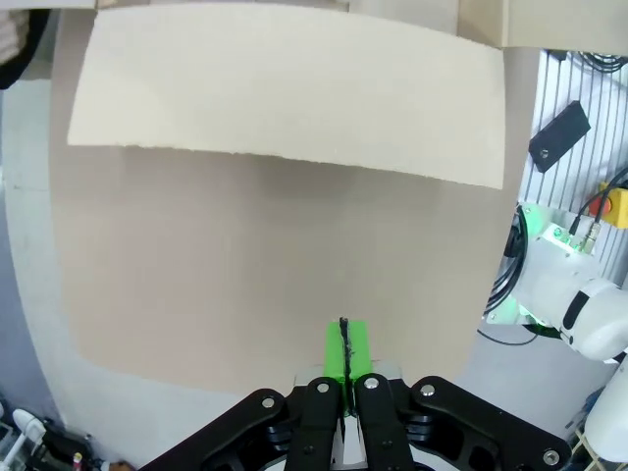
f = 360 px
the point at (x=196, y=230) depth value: 39.7 centimetres.
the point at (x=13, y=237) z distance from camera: 129.2 centimetres.
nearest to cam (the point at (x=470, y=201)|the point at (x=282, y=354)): The point at (x=470, y=201).
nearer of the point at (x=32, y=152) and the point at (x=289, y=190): The point at (x=289, y=190).
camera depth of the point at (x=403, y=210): 39.6 centimetres.
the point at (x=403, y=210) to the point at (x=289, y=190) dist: 13.1 centimetres.
